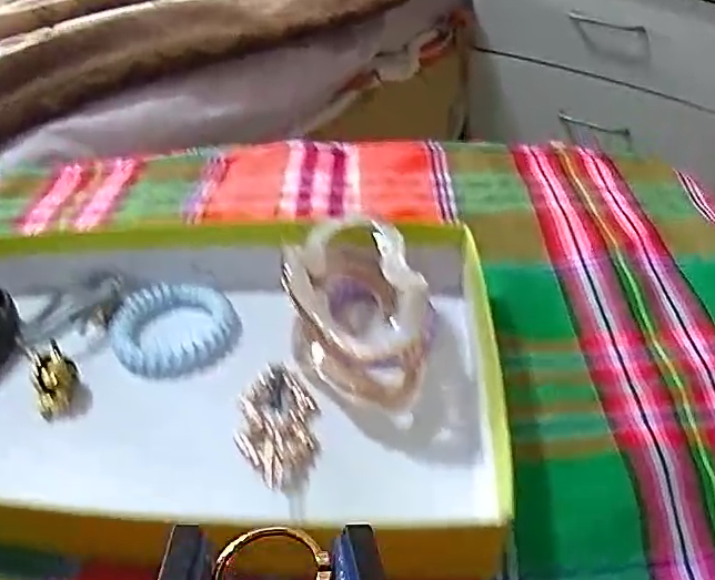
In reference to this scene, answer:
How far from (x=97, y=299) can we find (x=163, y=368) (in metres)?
0.062

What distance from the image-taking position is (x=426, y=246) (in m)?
0.289

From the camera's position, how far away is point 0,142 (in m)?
0.546

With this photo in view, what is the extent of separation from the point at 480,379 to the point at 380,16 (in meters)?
0.673

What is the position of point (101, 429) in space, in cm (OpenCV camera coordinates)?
(-9.4, 5.1, 23.5)

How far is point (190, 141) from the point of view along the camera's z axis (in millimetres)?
643

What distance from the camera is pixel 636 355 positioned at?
26.5cm

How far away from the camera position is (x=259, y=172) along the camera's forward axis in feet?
1.284

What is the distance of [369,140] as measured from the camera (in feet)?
2.825

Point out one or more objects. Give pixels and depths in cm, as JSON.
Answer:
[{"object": "plaid-covered table", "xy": [657, 408], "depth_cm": 23.9}, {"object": "yellow-rimmed box", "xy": [492, 408], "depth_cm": 20.9}]

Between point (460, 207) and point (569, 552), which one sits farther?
point (460, 207)

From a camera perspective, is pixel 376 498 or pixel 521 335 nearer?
pixel 376 498

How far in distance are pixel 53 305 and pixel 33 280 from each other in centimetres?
2.2

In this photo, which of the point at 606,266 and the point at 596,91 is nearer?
the point at 606,266

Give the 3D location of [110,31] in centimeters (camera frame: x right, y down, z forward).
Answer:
(-24.7, -27.8, 64.7)

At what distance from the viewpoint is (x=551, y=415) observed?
0.241 metres

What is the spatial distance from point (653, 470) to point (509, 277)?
121 millimetres

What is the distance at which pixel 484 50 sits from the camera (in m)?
0.898
